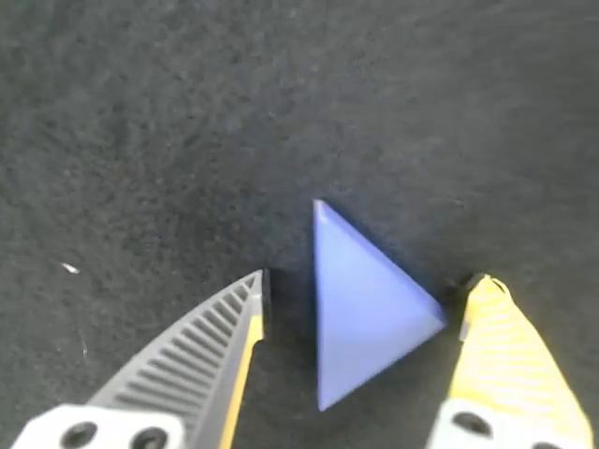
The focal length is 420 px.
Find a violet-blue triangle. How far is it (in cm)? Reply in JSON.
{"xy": [365, 308], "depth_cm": 11.5}
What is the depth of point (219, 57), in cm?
8.9
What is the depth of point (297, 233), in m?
0.11
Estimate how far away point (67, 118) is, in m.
0.10
